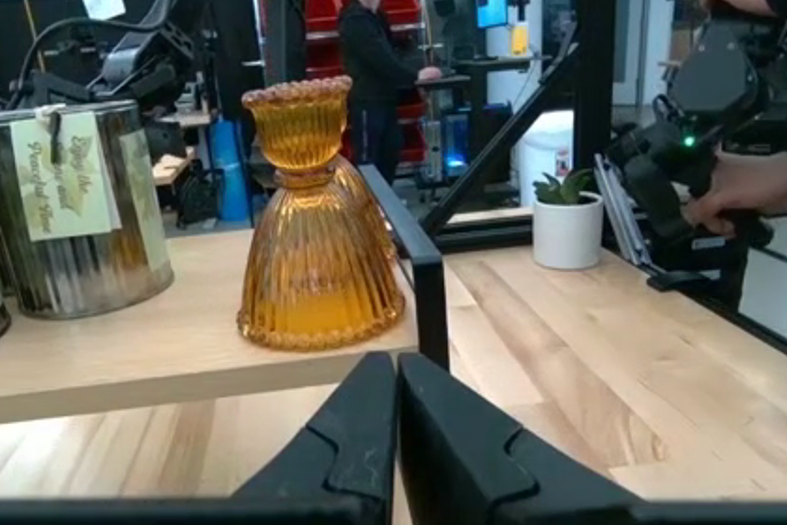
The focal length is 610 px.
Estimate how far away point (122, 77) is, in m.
0.541
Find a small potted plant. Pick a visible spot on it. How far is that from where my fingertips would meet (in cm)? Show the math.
Where the fingertips would meet: at (396, 386), depth ≈ 11.0 cm
Small potted plant: at (566, 216), depth ≈ 67.0 cm
Forward = object depth − fingertip depth = 67.0 − 11.0 = 56.0 cm
Right of the fingertips ≈ 24.0 cm
Down from the fingertips ≈ -8.9 cm
Distance = √(forward² + right² + down²) = √(56.0² + 24.0² + (-8.9)²) = 61.6 cm
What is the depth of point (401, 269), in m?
0.251
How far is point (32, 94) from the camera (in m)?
0.504
